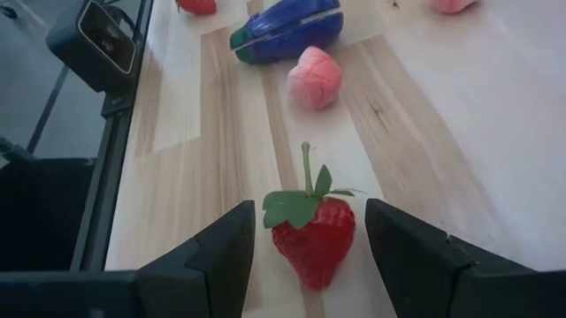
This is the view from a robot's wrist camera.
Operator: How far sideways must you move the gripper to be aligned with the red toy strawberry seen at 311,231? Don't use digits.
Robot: one millimetre to the left
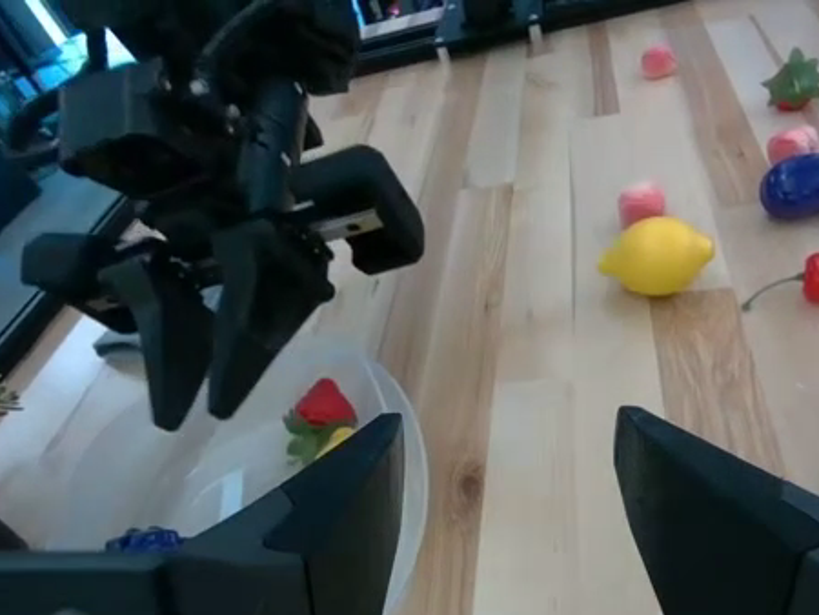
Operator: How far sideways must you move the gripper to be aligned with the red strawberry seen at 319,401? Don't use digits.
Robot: eighty millimetres to the left
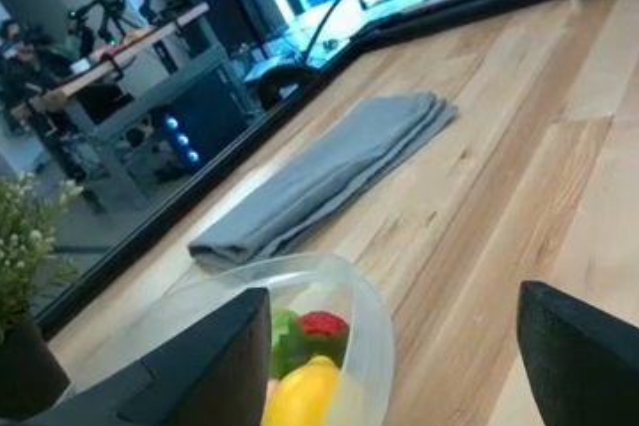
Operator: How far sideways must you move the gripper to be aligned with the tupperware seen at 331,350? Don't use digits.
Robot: fourteen millimetres to the left
